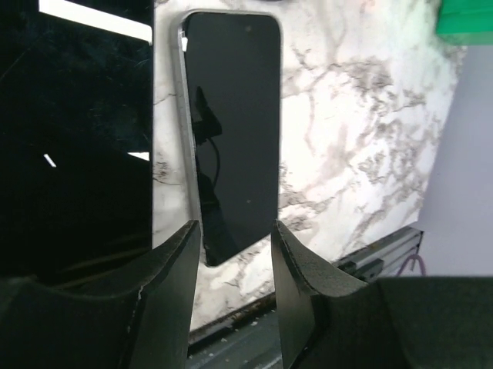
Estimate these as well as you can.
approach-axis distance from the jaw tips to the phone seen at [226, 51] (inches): 2.8
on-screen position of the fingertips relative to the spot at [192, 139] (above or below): below
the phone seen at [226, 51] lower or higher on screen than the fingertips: higher
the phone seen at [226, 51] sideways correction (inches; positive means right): -0.2
